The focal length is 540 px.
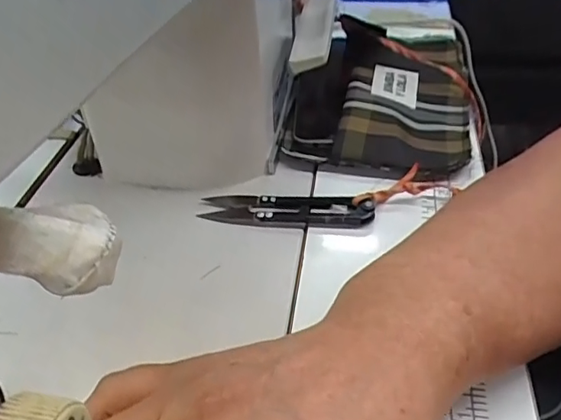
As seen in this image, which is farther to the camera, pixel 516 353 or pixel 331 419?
pixel 516 353

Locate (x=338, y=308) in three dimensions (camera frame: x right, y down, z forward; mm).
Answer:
(23, 40, 219)

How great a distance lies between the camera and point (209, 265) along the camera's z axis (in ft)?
0.984

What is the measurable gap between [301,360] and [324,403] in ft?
0.066

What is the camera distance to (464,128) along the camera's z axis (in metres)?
0.378

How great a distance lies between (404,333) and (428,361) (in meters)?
0.013

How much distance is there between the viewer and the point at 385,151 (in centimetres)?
34.7

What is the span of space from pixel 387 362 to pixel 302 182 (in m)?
0.183

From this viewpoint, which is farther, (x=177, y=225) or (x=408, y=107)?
(x=408, y=107)

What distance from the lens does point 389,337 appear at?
0.195 metres

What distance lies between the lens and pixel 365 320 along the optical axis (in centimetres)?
20.3

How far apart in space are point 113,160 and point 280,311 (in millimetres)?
149

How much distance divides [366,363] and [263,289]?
0.372 ft

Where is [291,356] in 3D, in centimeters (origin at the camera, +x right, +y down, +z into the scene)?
(0.4, 5.2, 19.2)

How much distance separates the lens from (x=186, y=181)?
0.343 m

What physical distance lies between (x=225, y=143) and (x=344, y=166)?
0.077 m

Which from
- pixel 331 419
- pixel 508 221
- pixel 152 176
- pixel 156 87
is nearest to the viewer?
pixel 331 419

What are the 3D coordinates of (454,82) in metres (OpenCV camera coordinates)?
(0.133, -0.097, 0.414)

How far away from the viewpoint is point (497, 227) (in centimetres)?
23.5

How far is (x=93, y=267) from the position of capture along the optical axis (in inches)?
4.53

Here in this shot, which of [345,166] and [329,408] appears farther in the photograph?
[345,166]

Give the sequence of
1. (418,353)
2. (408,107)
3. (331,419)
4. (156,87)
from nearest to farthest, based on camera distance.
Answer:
(331,419) → (418,353) → (156,87) → (408,107)

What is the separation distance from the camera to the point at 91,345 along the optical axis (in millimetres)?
264
